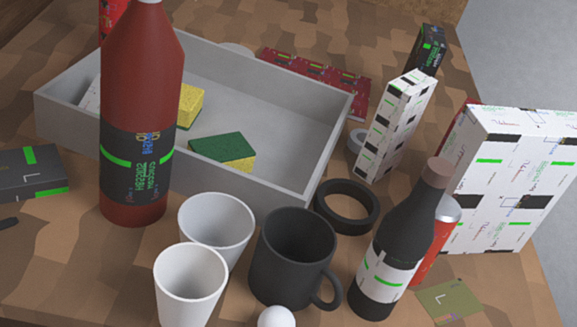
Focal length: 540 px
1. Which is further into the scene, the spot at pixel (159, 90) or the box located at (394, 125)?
The box located at (394, 125)
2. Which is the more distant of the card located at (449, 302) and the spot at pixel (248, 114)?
The spot at pixel (248, 114)
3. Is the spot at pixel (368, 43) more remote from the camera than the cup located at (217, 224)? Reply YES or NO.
YES
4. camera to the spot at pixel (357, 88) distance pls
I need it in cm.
108.1 centimeters
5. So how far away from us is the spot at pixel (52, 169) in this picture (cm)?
70.5 centimeters
